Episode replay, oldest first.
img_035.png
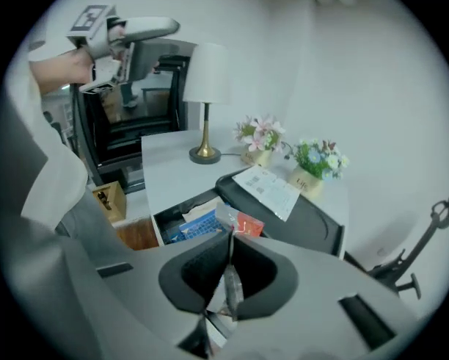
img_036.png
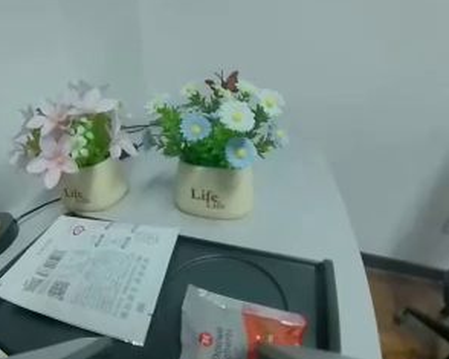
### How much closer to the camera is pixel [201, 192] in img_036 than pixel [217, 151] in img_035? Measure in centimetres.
14.0 cm.

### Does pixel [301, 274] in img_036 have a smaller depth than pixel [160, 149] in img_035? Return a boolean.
True

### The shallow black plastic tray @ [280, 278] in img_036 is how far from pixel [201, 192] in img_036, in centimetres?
18.5 cm.

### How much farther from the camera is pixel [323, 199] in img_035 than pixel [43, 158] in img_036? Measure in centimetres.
7.7 cm.

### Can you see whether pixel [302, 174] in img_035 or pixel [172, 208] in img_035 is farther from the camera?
Pixel [302, 174] in img_035.

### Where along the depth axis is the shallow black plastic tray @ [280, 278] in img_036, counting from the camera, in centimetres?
14.9 cm.

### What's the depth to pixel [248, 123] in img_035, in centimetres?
35.3 cm.

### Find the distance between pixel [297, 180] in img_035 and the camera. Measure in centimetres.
32.1 cm.

